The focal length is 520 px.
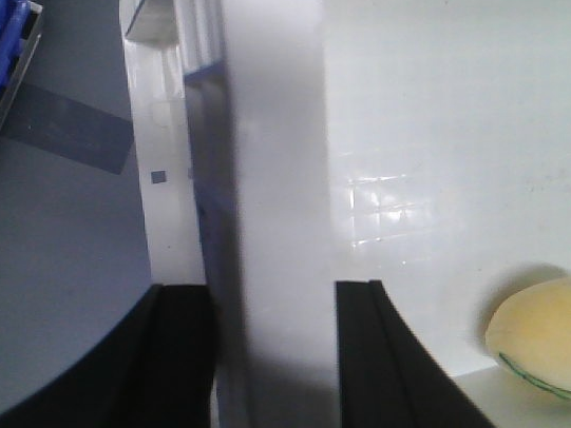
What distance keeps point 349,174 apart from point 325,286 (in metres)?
0.251

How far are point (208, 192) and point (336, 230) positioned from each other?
238mm

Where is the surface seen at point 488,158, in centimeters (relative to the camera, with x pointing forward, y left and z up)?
(35.4, -13.7, 3.8)

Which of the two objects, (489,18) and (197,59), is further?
(489,18)

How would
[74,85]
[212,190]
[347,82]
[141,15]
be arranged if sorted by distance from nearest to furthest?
[212,190] → [141,15] → [347,82] → [74,85]

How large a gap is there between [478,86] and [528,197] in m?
0.089

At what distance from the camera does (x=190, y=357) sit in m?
0.087

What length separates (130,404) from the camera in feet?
0.245

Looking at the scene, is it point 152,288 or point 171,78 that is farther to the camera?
point 171,78

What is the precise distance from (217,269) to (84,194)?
1.088 metres

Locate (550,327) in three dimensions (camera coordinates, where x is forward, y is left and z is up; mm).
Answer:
(315, -156, -67)

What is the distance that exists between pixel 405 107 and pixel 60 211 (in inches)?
38.44

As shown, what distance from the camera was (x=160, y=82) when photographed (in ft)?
0.751

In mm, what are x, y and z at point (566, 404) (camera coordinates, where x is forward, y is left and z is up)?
(325, -170, -115)

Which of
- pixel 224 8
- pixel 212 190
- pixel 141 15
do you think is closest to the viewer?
pixel 224 8

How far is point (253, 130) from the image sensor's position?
0.242ft

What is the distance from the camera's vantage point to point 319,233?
0.258 feet

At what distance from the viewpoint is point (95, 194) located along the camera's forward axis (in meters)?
1.078

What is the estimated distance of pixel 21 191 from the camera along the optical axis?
1.112 metres

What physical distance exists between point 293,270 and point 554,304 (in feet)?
0.965

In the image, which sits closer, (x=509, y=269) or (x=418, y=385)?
(x=418, y=385)

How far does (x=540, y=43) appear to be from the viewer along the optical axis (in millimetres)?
357

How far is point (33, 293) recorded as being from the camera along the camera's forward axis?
1.033 metres
